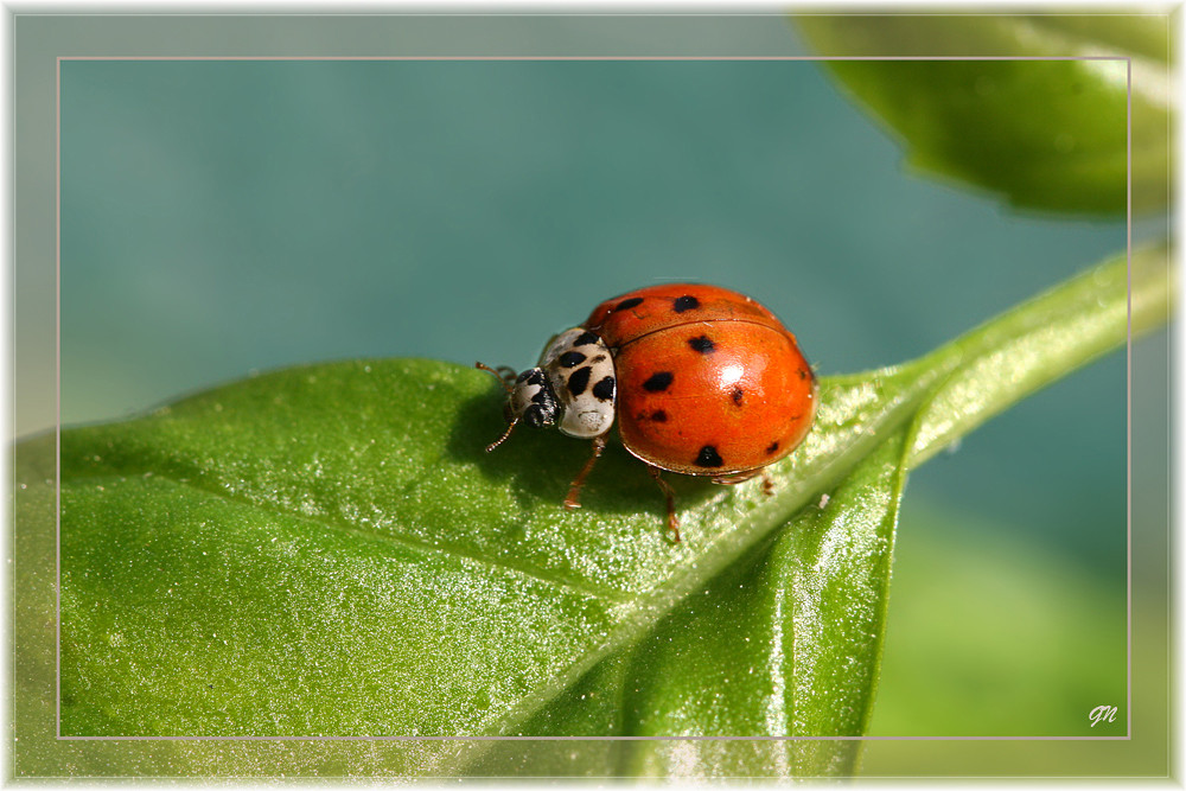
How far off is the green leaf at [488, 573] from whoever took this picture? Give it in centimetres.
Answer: 3.5
